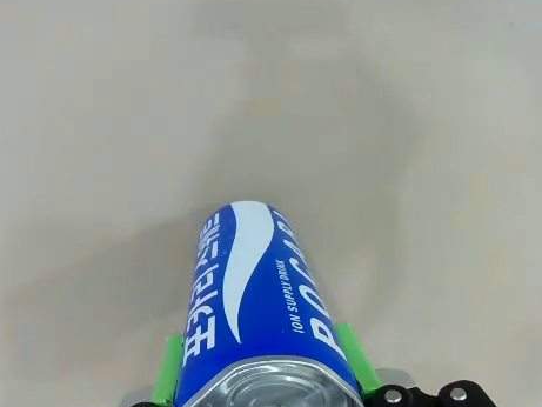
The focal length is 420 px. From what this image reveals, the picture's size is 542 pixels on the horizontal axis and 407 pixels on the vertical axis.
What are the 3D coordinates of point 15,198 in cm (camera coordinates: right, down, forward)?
(-14.9, -0.5, 21.8)

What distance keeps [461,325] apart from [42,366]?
11.52 inches

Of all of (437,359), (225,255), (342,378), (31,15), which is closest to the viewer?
(342,378)

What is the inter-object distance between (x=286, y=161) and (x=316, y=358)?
14.2 centimetres

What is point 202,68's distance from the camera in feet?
0.697

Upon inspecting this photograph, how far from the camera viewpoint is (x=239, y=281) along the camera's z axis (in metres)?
0.135

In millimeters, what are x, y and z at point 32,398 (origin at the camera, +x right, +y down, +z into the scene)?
(-174, 140, 253)

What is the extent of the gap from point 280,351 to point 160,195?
0.481ft

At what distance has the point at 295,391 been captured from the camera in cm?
10.1

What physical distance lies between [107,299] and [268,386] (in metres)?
0.171

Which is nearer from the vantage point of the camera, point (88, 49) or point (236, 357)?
point (236, 357)

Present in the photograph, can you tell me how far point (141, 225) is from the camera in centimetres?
23.0

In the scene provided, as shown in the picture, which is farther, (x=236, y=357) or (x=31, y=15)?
(x=31, y=15)

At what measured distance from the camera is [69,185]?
0.720 ft

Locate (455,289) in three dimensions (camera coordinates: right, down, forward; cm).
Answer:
(12.3, 5.6, 26.1)

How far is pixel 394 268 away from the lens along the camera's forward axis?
252mm

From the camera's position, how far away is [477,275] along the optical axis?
260 millimetres

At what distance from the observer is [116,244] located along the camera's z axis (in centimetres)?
23.1

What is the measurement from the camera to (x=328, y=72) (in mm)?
219

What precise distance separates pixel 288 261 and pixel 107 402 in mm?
199

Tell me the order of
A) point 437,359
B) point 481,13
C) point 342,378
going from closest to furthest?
point 342,378 < point 481,13 < point 437,359

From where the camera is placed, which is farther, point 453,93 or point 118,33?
point 453,93

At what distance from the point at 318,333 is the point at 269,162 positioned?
0.129m
